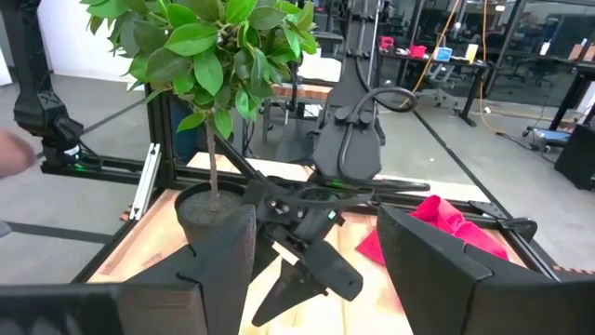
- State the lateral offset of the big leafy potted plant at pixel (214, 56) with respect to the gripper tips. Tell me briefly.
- About 8.4 cm to the left, I think.
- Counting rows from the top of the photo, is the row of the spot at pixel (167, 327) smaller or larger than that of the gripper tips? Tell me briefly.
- The row number is larger for the spot at pixel (167, 327).
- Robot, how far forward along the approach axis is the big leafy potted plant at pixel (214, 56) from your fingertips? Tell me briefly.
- Still 19.4 cm.
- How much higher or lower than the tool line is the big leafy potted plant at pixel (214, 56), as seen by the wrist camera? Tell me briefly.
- About 5.4 cm up.
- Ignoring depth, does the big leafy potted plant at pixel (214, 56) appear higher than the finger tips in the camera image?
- Yes.
